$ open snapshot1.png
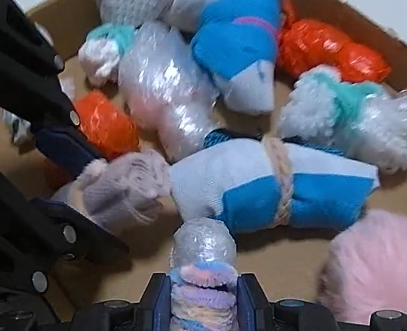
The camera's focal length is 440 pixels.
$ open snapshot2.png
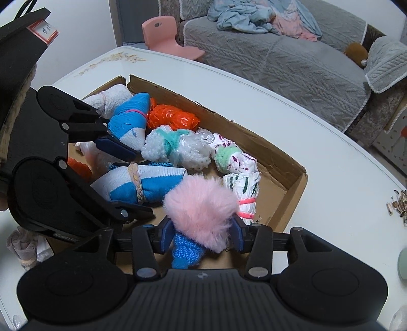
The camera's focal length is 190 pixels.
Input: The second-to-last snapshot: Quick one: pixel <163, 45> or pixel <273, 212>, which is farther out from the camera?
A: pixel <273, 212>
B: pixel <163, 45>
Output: B
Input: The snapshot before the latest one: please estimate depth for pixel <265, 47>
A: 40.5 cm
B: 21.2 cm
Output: B
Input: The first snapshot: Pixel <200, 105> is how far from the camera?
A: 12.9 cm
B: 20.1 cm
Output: B
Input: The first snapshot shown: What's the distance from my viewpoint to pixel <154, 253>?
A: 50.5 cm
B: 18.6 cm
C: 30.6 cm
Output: B
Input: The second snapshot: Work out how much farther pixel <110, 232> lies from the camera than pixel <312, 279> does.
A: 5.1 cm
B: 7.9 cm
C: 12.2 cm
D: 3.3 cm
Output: D
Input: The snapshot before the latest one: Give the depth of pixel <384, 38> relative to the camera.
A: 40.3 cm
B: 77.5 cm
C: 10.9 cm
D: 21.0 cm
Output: D
